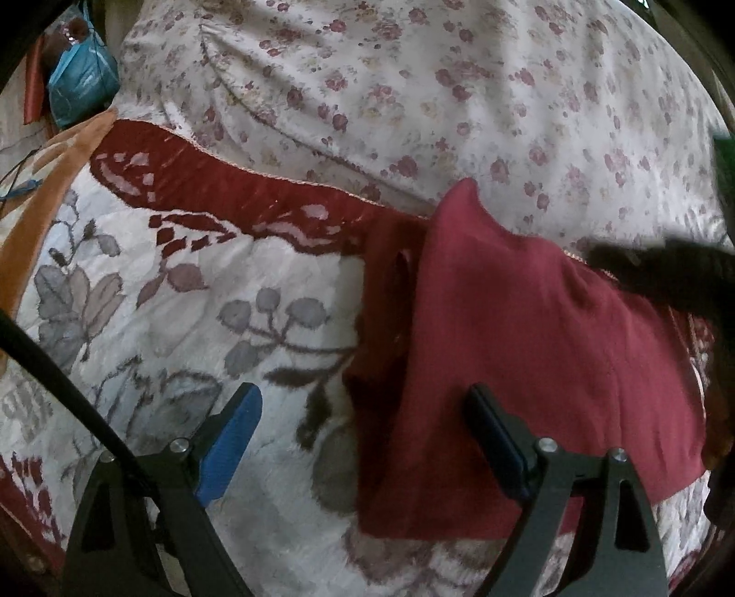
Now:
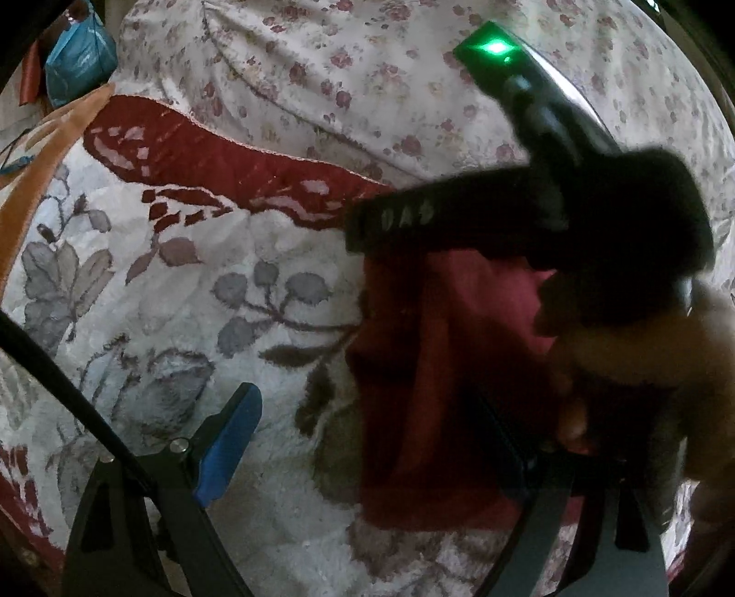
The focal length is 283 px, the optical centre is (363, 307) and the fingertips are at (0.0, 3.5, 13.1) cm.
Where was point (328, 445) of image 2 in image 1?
[325, 459]
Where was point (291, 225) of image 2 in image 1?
[291, 252]
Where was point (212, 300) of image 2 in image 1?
[218, 326]
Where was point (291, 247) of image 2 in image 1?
[292, 273]
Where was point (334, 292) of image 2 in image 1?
[332, 316]
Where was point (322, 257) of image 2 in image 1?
[320, 283]
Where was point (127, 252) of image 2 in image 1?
[136, 276]
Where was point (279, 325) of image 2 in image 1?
[281, 348]
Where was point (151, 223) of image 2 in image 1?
[158, 248]
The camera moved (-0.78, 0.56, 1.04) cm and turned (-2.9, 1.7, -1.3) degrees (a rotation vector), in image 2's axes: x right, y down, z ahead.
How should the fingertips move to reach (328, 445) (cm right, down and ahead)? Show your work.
Same point in image 1: (325, 459)
Lens distortion: large, but it mostly cancels out here
Corrected for the turn = (325, 459) rotated by (2.9, -1.7, 1.3) degrees = (314, 441)
Disparity in x = 314 - 328 = -14 px
Pixels from centre = 314 - 363 = -49 px
Depth = (focal length * move right - pixels from centre * move ahead) / disparity = (283 * (-0.78) - (-49) * 1.04) / (-14) = (-220.74 - (-50.96)) / (-14) = -169.78 / (-14) = 12.1 cm
Right of the camera ≈ -1.7 cm
Down from the camera ≈ 6.4 cm
From the fingertips = (right, down, depth) - fingertips = (-1.7, 6.4, 12.1) - (0.0, 3.5, 13.1) = (-1.7, 2.9, -1.0) cm
Would closing now pinch that exact spot? no
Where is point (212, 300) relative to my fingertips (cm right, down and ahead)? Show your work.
Same point in image 1: (218, 326)
Lens distortion: too large to triangulate
Depth ≈ 14.8 cm
Right of the camera ≈ -8.8 cm
Down from the camera ≈ -0.4 cm
From the fingertips = (right, down, depth) - fingertips = (-8.8, -0.4, 14.8) - (0.0, 3.5, 13.1) = (-8.8, -3.9, 1.7) cm
Would closing now pinch that exact spot? no
